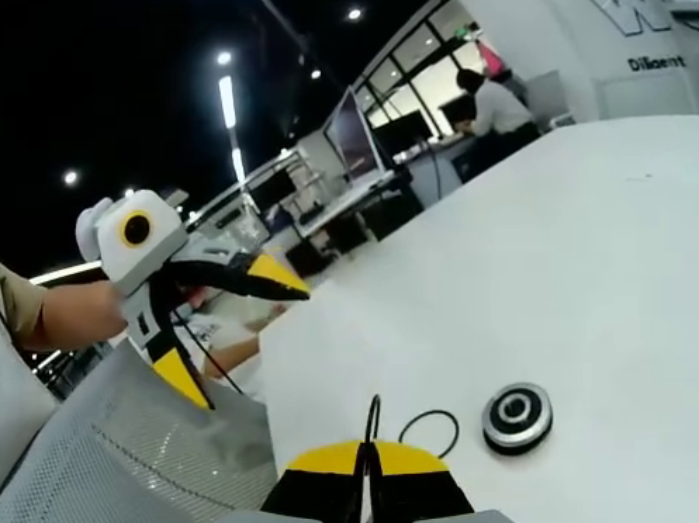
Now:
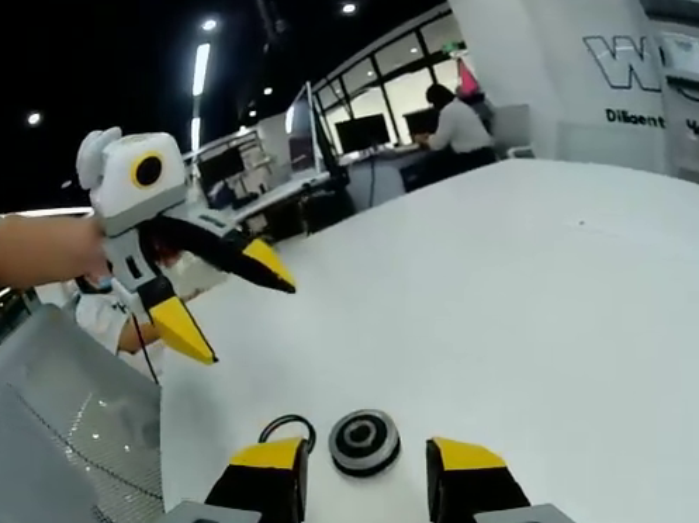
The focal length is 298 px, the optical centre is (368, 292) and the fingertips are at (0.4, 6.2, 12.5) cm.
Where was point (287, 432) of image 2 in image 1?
[423, 424]
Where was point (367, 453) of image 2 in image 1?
[523, 428]
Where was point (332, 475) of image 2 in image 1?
[482, 456]
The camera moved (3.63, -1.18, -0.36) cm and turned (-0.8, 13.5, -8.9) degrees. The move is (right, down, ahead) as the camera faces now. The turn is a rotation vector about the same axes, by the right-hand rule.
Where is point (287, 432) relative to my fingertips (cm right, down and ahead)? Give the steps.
Same point in image 1: (423, 424)
Lens distortion: too large to triangulate
Depth by eye ≈ 19.8 cm
Right of the camera ≈ -6.0 cm
Down from the camera ≈ 10.3 cm
From the fingertips = (right, down, depth) - fingertips = (-6.0, 10.3, 19.8) - (0.4, 6.2, 12.5) = (-6.4, 4.1, 7.3) cm
Between the fingers? no
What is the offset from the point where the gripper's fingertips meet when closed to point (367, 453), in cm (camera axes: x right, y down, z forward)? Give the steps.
Same point in image 1: (523, 428)
Lens distortion: too large to triangulate
Depth by eye ≈ 14.9 cm
Right of the camera ≈ 0.0 cm
Down from the camera ≈ 8.9 cm
From the fingertips = (right, down, depth) - fingertips = (0.0, 8.9, 14.9) - (0.4, 6.2, 12.5) = (-0.4, 2.7, 2.4) cm
Between the fingers? no
